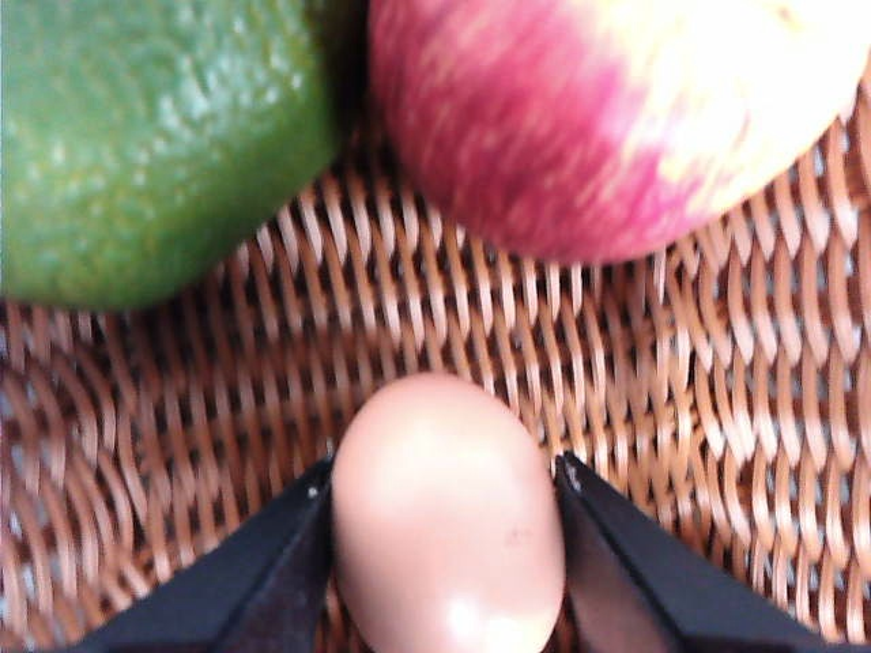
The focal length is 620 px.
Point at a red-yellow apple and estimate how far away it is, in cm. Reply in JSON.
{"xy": [613, 124], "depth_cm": 7.2}
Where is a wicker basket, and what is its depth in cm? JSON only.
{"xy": [449, 313], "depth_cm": 13.9}
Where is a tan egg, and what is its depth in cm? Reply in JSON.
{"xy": [447, 517], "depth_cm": 9.6}
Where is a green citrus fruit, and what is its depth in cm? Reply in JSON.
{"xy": [150, 135], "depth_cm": 8.2}
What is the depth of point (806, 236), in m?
0.118
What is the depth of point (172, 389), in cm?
13.3
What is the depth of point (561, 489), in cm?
11.4
